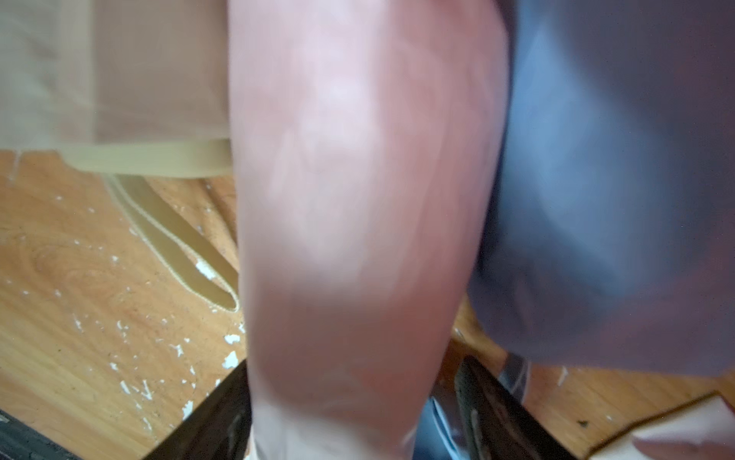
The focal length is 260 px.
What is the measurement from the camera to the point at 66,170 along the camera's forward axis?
0.369 feet

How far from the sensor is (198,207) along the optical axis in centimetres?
10.8

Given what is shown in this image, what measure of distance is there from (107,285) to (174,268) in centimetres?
5.5

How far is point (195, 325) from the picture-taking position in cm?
13.3

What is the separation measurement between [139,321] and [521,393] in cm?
19.2

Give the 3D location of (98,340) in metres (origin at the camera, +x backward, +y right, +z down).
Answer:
(-0.150, -0.153, 0.064)

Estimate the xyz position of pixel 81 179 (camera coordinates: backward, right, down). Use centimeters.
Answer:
(-11.3, -12.2, -1.8)

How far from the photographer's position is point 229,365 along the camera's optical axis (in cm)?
13.9

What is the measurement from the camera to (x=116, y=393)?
16.6cm

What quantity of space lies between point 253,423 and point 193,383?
0.099 meters

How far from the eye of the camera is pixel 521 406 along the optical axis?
73mm

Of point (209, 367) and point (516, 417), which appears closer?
point (516, 417)

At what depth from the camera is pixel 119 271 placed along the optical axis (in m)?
0.128

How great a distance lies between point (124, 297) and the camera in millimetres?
134

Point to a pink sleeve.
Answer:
(358, 199)

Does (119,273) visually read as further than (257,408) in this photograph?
Yes

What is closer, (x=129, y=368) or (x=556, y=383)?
(x=556, y=383)

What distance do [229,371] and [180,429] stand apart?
8.6cm
